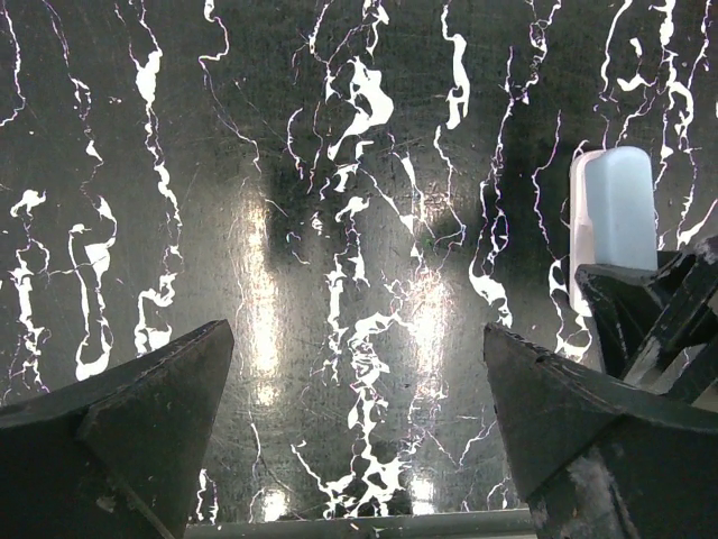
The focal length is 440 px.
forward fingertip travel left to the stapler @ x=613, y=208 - 10 centimeters.
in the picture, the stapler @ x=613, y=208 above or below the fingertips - Above.
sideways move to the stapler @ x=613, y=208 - 14 centimeters right.
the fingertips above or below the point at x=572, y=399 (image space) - Above.
